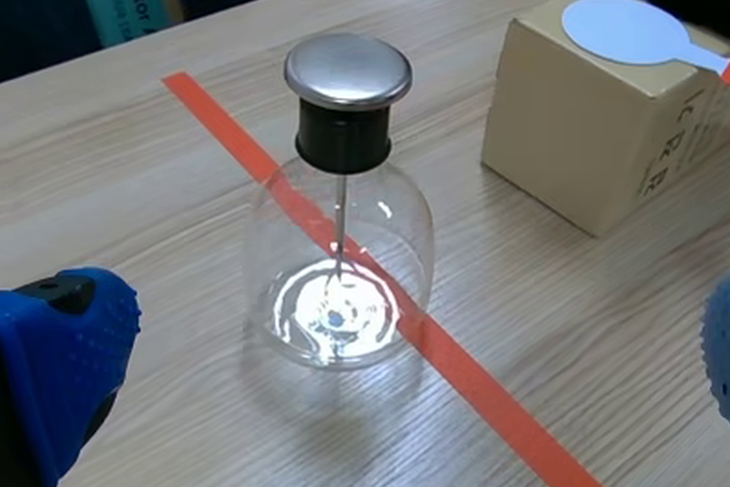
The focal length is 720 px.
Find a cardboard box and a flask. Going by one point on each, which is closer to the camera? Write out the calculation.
Cardboard box: pixel (588, 132), depth ≈ 39.6 cm
Flask: pixel (329, 292), depth ≈ 33.1 cm
Comparison: 33.1 < 39.6
Closer: flask
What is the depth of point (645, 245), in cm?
42.3
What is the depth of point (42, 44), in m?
0.57
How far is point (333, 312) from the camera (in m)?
0.34
